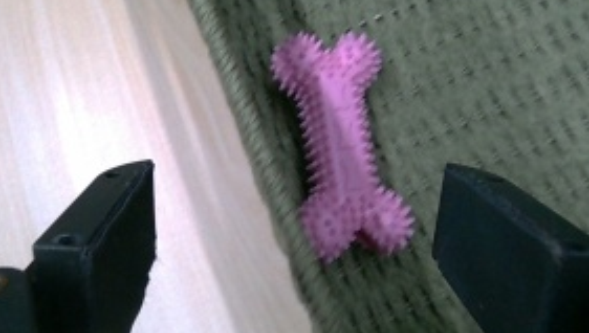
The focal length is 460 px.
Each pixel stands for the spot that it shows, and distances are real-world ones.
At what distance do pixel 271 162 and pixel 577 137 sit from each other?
0.197 meters

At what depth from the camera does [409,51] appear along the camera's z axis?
27.0 centimetres

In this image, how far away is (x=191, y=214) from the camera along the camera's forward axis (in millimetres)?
256

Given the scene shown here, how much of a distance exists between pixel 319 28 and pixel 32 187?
19.8cm

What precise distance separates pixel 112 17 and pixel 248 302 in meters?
0.200

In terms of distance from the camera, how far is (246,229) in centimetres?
25.3

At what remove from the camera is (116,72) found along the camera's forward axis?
0.911ft

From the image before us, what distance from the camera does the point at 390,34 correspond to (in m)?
0.273

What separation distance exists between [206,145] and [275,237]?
6.7 centimetres

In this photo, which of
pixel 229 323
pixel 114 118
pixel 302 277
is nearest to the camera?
pixel 302 277

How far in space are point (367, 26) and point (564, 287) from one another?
228 millimetres

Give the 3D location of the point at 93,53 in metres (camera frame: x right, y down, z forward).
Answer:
(-0.130, -0.073, 0.281)

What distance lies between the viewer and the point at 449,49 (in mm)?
270

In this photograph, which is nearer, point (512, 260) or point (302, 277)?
point (512, 260)

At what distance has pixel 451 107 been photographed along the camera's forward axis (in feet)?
0.857

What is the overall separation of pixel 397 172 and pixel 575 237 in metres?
0.181

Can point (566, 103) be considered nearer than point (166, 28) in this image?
Yes

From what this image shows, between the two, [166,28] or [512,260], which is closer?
[512,260]

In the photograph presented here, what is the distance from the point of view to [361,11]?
0.277m

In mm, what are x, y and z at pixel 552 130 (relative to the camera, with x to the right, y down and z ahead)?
(137, -19, 257)

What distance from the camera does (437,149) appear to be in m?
0.256

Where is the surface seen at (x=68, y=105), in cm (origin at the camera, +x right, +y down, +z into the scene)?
(-14.2, -3.8, 27.3)

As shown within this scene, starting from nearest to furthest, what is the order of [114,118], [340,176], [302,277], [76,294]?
[76,294] → [302,277] → [340,176] → [114,118]
